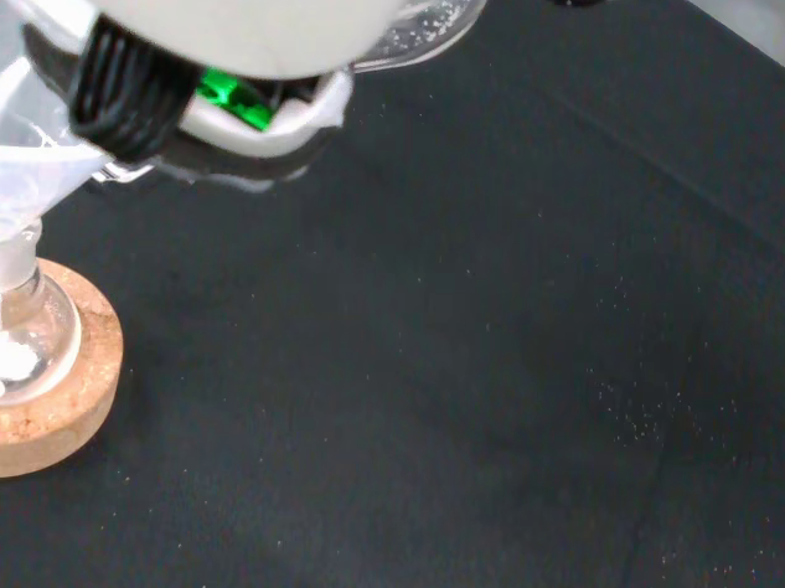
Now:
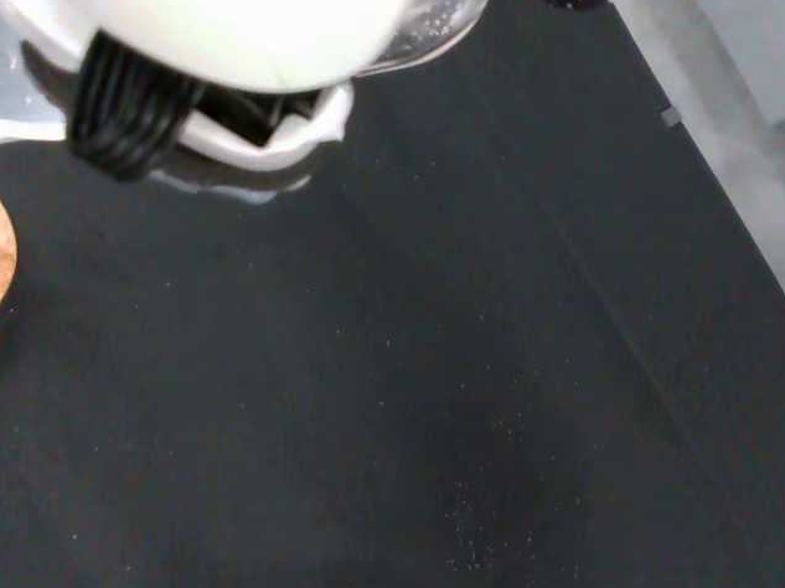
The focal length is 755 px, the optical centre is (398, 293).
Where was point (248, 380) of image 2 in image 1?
[361, 351]
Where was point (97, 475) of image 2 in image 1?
[273, 482]
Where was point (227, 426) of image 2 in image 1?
[363, 397]
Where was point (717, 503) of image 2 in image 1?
out of view
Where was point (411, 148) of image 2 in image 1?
[405, 91]
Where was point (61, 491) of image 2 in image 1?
[249, 507]
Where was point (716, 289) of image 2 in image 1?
[742, 104]
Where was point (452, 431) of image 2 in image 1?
[562, 326]
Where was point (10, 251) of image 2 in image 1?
[109, 312]
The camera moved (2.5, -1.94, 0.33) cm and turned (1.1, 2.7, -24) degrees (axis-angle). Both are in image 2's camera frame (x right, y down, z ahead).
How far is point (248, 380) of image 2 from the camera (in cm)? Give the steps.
Same point in image 1: (361, 351)
Lens distortion: small
With the camera's turn undone = (361, 351) rotated by (-1.1, -2.7, 24) degrees = (303, 338)
Disparity in x = 303 - 248 = 55 px
Pixels from centre = 303 - 398 = -95 px
Depth = (focal length * move right - pixels from centre * move ahead) / disparity = (755 * 2.5 - (-95) * 0.33) / 55 = (1887.5 - (-31.35)) / 55 = 1918.85 / 55 = 34.9 cm
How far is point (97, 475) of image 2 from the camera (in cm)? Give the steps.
Same point in image 1: (273, 482)
Lens distortion: small
With the camera's turn undone = (273, 482) rotated by (-1.1, -2.7, 24) degrees = (166, 423)
Disparity in x = 166 - 97 = 69 px
Pixels from centre = 166 - 398 = -232 px
Depth = (focal length * move right - pixels from centre * move ahead) / disparity = (755 * 2.5 - (-232) * 0.33) / 69 = (1887.5 - (-76.56)) / 69 = 1964.06 / 69 = 28.5 cm
